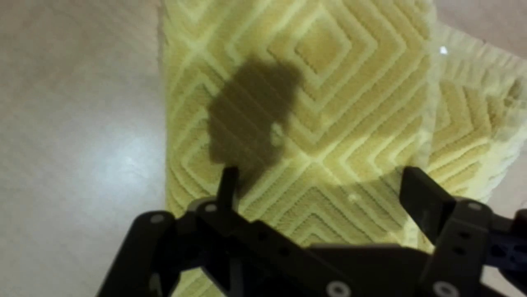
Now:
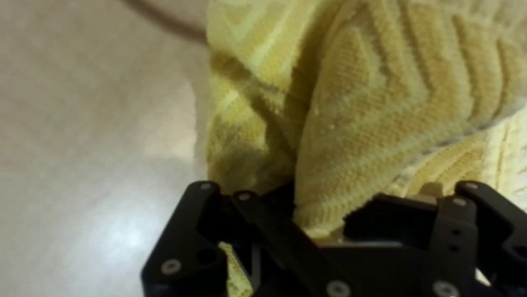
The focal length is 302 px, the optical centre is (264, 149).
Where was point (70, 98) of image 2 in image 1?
out of view
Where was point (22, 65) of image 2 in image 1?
out of view
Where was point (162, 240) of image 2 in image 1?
on the gripper
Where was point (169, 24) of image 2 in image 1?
out of view
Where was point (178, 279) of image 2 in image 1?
on the gripper
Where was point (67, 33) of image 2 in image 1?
out of view
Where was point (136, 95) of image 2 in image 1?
out of view
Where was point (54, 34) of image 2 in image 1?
out of view
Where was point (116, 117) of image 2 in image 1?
out of view
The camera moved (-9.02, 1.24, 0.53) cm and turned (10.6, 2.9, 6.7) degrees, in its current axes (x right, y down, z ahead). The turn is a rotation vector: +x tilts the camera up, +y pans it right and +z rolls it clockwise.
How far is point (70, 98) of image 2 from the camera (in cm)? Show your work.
Same point in image 1: out of view, so can't triangulate
Depth ~ 14.1 cm
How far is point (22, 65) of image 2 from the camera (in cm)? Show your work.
Same point in image 1: out of view, so can't triangulate
Depth ~ 13.6 cm
